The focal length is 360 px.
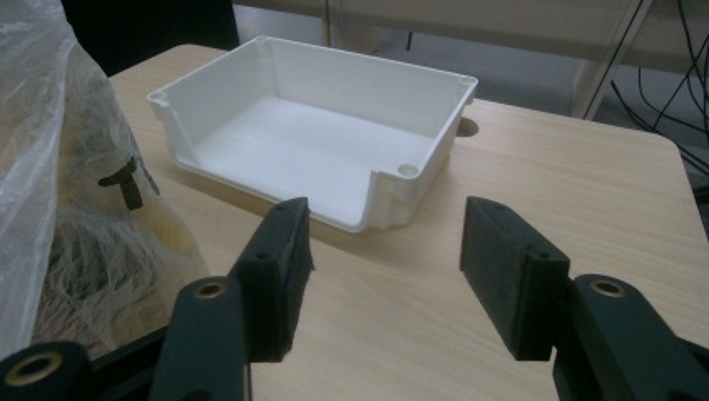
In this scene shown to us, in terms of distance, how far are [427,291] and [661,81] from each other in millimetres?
2266

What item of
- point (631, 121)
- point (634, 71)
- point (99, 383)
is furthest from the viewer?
point (634, 71)

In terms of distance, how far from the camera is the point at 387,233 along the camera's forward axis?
13.23 inches

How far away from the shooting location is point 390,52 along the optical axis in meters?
2.129

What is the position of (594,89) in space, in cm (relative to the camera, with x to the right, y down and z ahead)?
(93.9, -43.8, 141.0)

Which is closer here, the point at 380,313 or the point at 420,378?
the point at 420,378

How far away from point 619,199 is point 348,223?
0.927 ft

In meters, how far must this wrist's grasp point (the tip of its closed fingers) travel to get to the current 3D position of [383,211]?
0.199

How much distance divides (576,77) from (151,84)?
2015 mm

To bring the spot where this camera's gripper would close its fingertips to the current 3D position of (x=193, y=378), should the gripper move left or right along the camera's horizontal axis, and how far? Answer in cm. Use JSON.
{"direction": "left", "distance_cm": 3.0}

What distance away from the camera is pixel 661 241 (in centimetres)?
32.7

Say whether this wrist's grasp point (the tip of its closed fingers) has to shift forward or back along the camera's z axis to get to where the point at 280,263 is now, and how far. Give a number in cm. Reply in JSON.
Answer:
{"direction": "back", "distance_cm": 4.3}

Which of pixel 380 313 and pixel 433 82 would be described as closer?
pixel 380 313

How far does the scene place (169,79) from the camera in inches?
22.35

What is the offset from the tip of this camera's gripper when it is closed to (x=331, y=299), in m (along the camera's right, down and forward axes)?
(-0.027, 0.072, 0.176)

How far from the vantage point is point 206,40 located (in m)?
1.443

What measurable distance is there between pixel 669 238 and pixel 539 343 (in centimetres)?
36.0

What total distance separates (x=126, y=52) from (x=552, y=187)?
4.911 ft

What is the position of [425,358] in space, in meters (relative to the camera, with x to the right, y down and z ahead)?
(0.050, 0.111, 0.254)

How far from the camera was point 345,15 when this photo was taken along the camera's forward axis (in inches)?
63.93

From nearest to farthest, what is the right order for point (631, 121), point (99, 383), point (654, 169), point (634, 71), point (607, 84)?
1. point (99, 383)
2. point (654, 169)
3. point (607, 84)
4. point (631, 121)
5. point (634, 71)

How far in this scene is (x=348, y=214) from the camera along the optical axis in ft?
1.156

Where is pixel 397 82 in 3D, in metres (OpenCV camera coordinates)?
(0.050, -0.138, 0.424)

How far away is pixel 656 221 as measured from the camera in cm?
34.5

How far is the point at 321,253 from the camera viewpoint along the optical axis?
1.056ft

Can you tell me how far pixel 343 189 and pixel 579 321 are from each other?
1.050ft

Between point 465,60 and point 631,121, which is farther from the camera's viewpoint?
point 465,60
